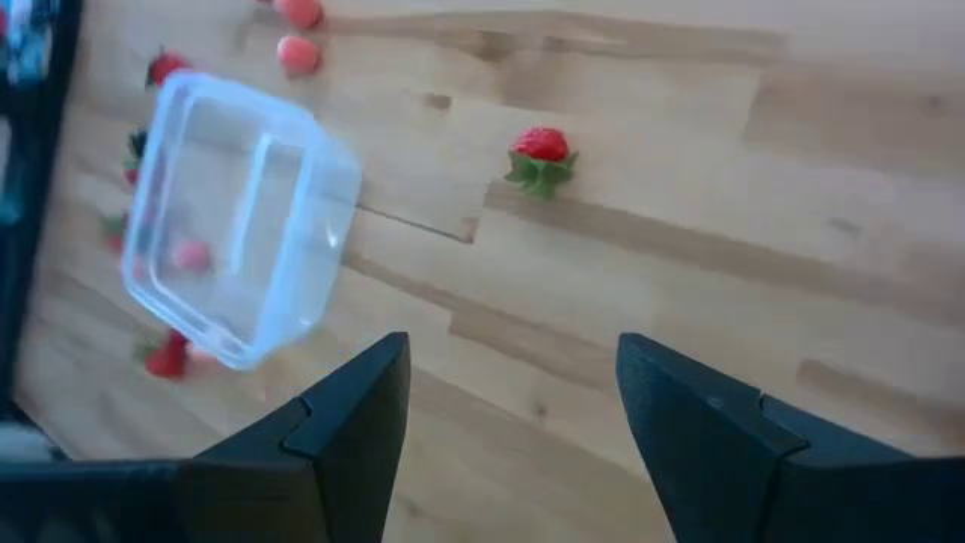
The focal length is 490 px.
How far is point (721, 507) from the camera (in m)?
0.071
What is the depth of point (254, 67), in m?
0.404
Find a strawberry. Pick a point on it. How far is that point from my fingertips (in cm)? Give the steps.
Where the fingertips would meet: at (528, 356), depth ~ 10.9 cm
Strawberry: at (540, 157), depth ~ 27.0 cm
Forward = object depth - fingertip depth = 27.0 - 10.9 = 16.1 cm
Right of the fingertips ~ 2.2 cm
Down from the fingertips ~ -8.2 cm
Straight-line distance = sqrt(forward**2 + right**2 + down**2) = sqrt(16.1**2 + 2.2**2 + (-8.2)**2) = 18.2 cm
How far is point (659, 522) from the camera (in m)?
0.250
